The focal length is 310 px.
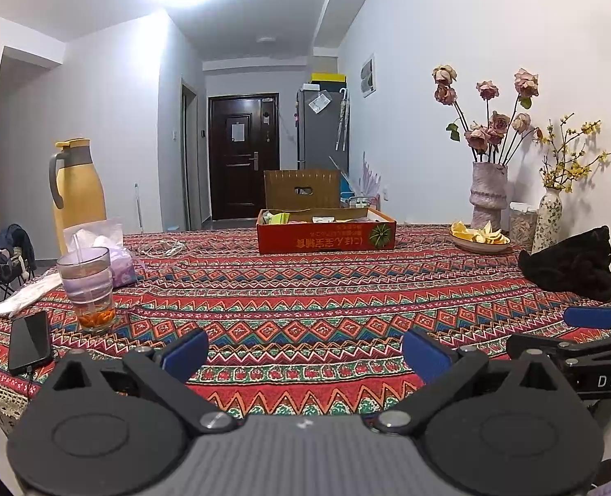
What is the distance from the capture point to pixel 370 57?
7.323 feet

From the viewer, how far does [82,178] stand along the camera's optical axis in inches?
21.62

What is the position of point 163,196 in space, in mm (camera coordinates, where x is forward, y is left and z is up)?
(2892, 1466, 534)

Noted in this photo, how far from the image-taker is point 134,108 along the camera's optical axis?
8.150 feet

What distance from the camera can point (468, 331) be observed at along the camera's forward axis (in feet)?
1.163

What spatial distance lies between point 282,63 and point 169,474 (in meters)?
5.219

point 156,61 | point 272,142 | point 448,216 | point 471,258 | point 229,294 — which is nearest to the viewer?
point 229,294

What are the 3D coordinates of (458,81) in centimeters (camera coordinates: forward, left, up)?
(110.4, -68.5, 75.6)

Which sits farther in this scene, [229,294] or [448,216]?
[448,216]

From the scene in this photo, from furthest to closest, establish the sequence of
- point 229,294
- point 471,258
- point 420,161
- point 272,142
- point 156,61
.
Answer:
point 272,142 → point 156,61 → point 420,161 → point 471,258 → point 229,294

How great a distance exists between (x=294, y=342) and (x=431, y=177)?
1429 mm

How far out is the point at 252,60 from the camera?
4203 mm

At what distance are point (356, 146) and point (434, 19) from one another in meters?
1.819

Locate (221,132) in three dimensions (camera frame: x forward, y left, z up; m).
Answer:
(4.675, 1.387, 1.907)

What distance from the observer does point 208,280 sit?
544mm

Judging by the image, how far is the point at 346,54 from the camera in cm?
305.4

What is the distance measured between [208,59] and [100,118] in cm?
234.3

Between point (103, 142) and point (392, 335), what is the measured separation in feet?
10.826

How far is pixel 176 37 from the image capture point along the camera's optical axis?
8.948ft

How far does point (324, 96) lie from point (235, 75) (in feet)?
7.337

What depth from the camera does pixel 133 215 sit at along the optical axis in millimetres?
2772

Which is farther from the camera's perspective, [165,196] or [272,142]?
[272,142]

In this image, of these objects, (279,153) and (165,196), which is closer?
(165,196)
